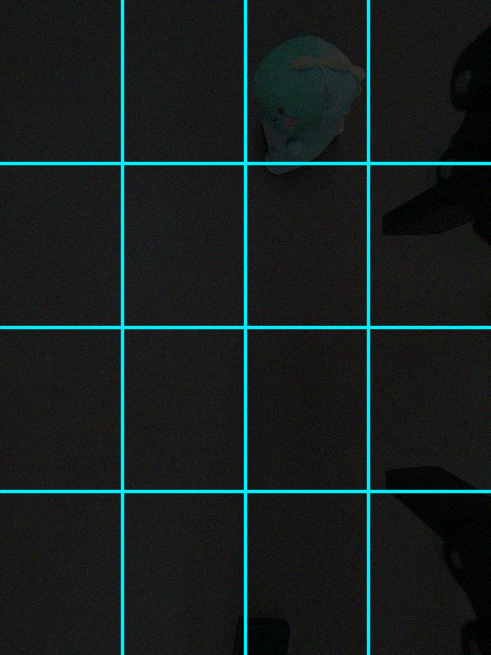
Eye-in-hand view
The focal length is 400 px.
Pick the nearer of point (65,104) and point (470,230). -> Point (65,104).
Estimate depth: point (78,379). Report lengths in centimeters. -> Around 57.7 centimeters.
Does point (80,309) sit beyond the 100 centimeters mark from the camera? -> No.
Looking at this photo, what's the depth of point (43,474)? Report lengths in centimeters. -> Around 57.2 centimeters.
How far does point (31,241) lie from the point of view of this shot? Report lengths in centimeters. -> Around 56.2 centimeters.
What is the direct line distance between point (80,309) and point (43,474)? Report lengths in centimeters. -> Around 24.6 centimeters.
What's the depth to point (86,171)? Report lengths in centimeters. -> Around 57.1 centimeters.
